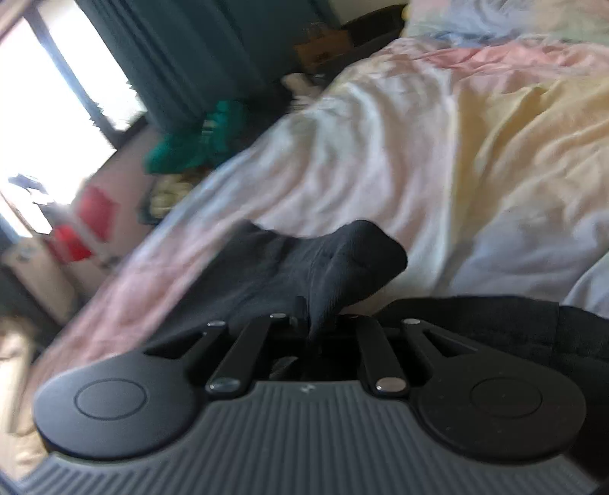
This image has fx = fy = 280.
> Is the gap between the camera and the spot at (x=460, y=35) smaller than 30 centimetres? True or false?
False.
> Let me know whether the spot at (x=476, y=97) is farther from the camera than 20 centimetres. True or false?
True.
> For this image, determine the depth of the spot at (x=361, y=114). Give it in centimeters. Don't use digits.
Thirty-six centimetres.
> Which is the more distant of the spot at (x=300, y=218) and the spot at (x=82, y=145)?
The spot at (x=82, y=145).
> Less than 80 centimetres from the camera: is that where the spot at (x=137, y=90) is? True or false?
False.
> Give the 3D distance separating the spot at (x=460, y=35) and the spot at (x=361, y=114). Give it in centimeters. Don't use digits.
Forty centimetres.
